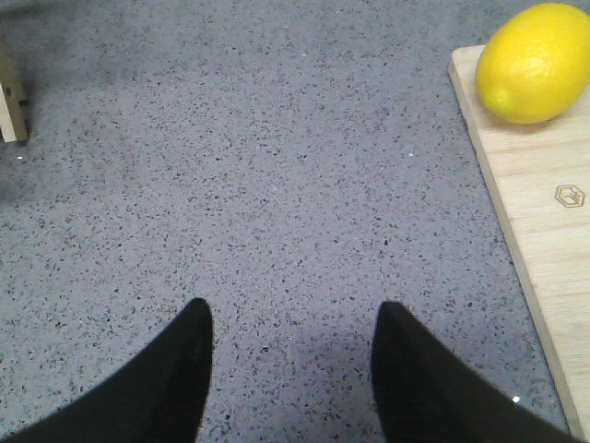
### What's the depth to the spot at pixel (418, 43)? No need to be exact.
384mm

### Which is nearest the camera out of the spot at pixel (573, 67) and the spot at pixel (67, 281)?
the spot at pixel (573, 67)

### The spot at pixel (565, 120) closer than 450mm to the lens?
yes

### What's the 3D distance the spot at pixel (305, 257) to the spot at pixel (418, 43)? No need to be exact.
212mm

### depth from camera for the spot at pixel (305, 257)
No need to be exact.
301mm

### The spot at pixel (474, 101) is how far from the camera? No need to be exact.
326mm

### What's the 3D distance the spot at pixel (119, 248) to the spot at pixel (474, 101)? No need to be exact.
272mm

